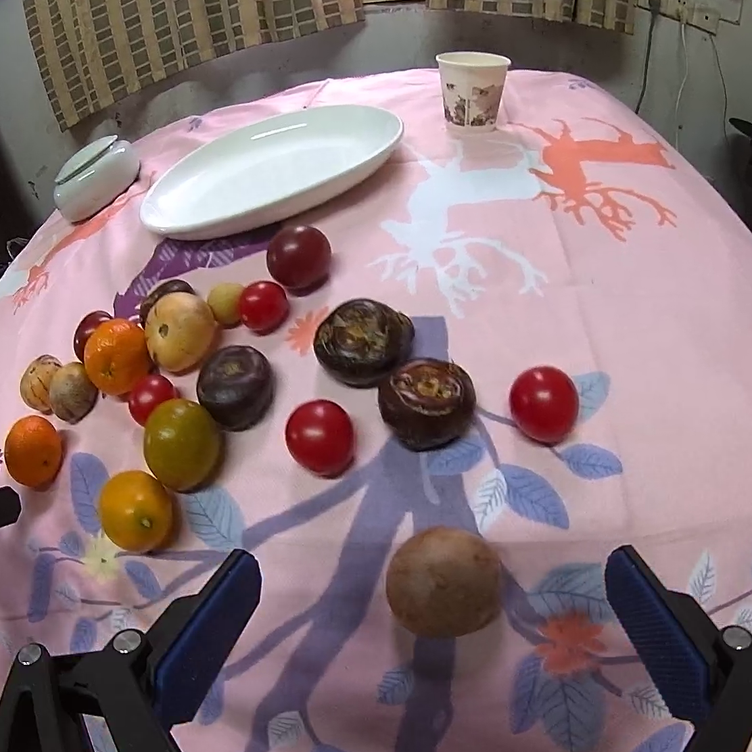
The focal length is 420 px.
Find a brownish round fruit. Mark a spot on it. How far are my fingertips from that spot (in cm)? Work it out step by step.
Where the fingertips would meet: at (438, 548), depth ≈ 12.9 cm
Brownish round fruit: at (445, 572), depth ≈ 13.1 cm
Forward = object depth - fingertip depth = 13.1 - 12.9 = 0.2 cm
Right of the fingertips ≈ 0.2 cm
Down from the fingertips ≈ 0.9 cm
Total distance = √(forward² + right² + down²) = √(0.2² + 0.2² + 0.9²) = 0.9 cm
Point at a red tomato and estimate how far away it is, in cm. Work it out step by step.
Location: (321, 444)
Edge pixels: (320, 400), (320, 475)
Size in pixels = 475 - 400 = 75 px
True size ≈ 3.2 cm
Distance = focal length · true size / size in pixels = 420 · 3.2 / 75 = 17.9 cm
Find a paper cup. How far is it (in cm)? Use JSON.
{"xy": [471, 78], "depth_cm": 28.0}
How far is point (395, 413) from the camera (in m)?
0.17
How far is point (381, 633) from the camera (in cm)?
14.8
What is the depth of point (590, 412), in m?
0.19
